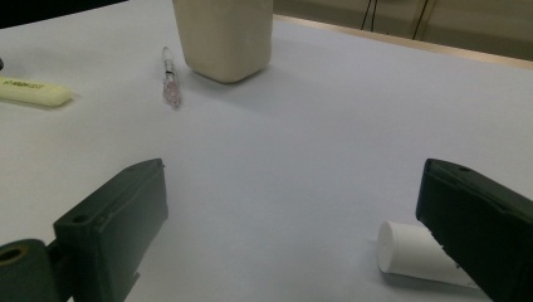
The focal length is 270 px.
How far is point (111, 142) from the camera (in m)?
0.220
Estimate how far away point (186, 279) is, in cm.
13.8
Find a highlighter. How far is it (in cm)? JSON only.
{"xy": [47, 95], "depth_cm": 25.7}
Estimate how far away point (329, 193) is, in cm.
17.9
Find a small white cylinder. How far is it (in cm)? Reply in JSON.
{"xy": [411, 254], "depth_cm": 12.6}
